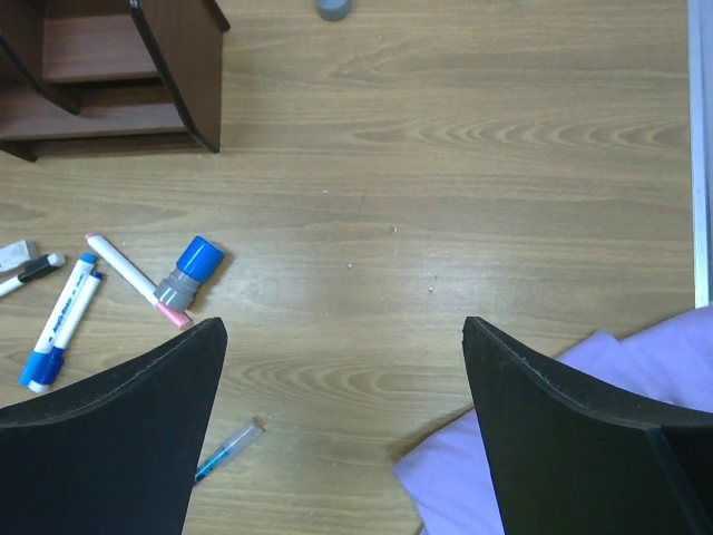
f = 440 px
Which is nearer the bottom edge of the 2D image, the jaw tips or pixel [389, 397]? Pixel [389, 397].
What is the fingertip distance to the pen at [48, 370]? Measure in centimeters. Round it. About 35cm.
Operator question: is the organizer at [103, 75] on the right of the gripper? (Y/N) N.
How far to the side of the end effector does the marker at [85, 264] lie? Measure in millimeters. 234mm to the left.
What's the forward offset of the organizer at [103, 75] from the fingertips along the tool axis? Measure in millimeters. About 234mm.
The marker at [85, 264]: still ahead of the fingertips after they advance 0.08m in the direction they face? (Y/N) Y.
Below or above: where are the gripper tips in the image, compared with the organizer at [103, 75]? Below.
